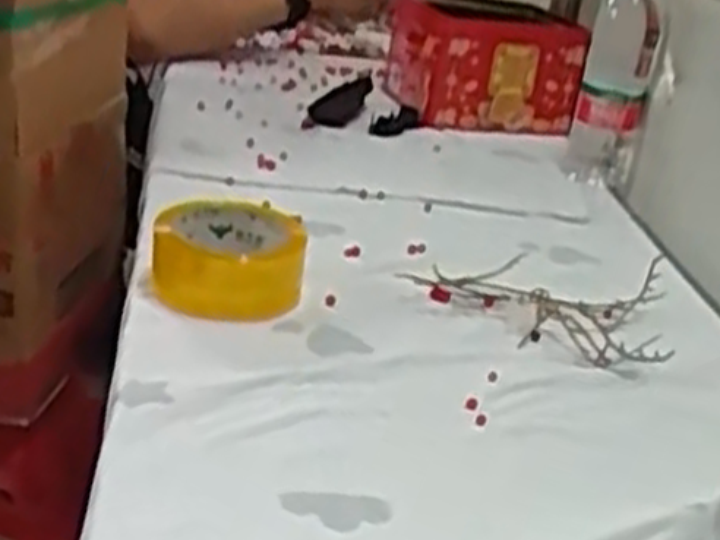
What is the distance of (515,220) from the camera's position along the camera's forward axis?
44.35 inches

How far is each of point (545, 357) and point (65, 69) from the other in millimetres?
750

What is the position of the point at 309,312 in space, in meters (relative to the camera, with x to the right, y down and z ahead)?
(-0.038, 0.032, 0.873)

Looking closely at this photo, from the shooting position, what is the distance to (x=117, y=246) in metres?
1.436

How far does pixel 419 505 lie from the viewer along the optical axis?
2.056ft

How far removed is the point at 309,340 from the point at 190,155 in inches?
16.93

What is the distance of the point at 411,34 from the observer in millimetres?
1615

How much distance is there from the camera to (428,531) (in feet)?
1.957

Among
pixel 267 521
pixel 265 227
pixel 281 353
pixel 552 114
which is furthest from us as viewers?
pixel 552 114

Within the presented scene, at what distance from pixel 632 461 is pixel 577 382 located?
111 mm

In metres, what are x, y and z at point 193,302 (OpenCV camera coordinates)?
(-0.114, 0.023, 0.810)

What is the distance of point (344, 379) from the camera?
29.73 inches

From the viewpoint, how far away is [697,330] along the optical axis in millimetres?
916

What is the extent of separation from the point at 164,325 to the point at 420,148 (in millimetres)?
571

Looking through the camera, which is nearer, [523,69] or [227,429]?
[227,429]

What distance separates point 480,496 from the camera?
25.61 inches

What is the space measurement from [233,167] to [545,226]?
31.1 cm

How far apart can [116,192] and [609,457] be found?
0.862m

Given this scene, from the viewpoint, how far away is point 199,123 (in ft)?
4.358

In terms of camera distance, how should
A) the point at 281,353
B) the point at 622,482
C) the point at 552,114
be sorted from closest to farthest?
the point at 622,482, the point at 281,353, the point at 552,114

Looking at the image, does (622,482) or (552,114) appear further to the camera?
(552,114)

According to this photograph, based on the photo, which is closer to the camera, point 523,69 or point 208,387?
point 208,387

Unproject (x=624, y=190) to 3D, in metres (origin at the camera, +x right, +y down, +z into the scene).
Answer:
(0.281, -0.082, 1.263)
